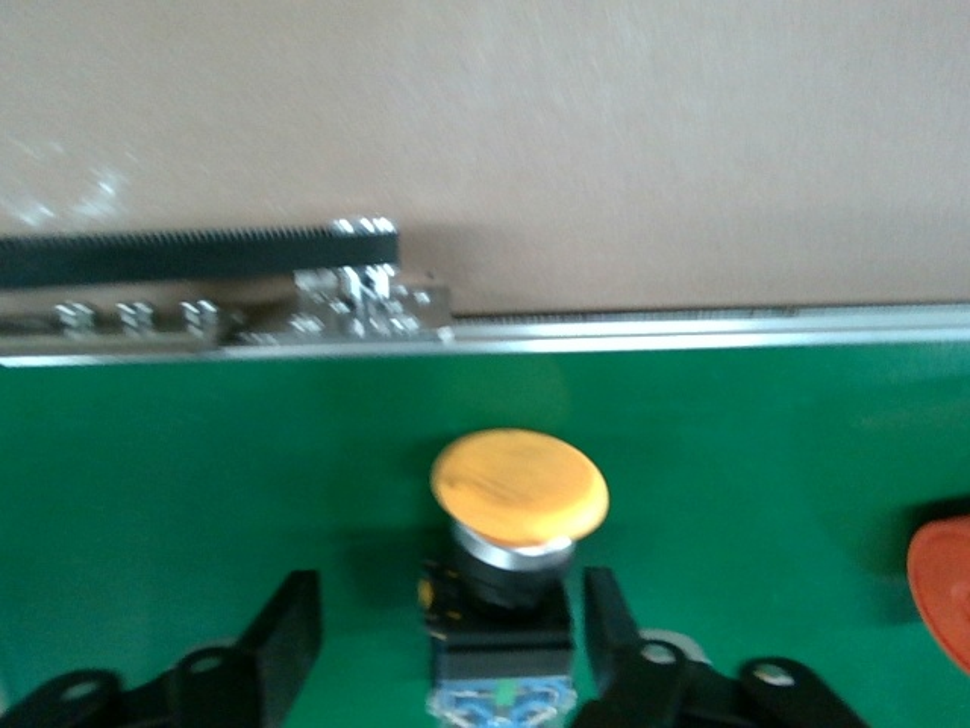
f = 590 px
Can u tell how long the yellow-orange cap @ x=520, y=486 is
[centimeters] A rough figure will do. 4
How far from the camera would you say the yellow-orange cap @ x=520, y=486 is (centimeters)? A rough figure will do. 14
